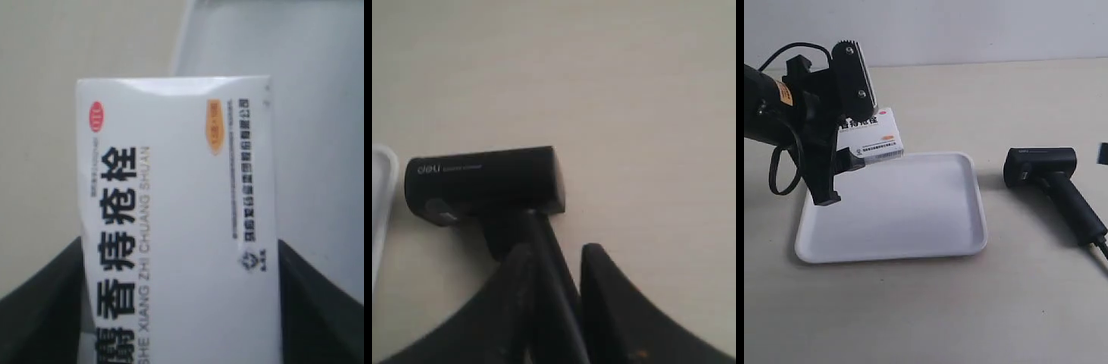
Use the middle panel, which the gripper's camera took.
distance gripper fingertips→the barcode scanner at (493,186)?
~10.6 centimetres.
